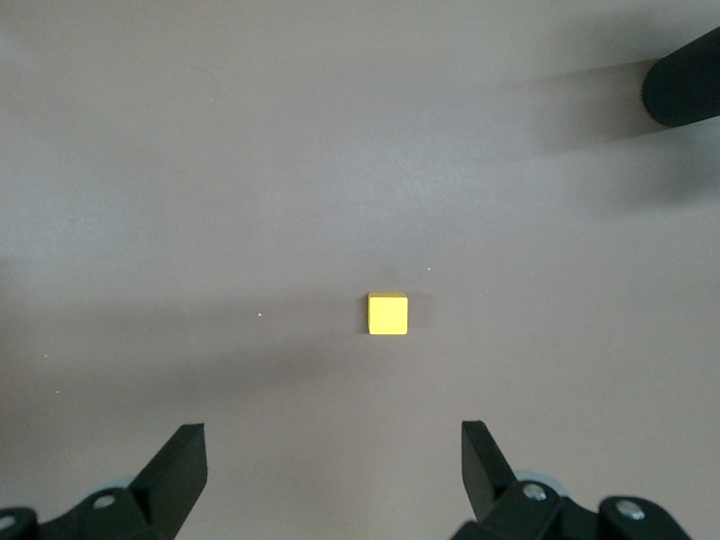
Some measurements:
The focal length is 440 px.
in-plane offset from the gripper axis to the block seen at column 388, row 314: right: 1.9 inches / down: 1.7 inches
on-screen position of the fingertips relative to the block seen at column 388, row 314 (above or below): below
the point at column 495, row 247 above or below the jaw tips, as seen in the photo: above
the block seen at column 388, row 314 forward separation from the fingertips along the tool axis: 16.1 inches
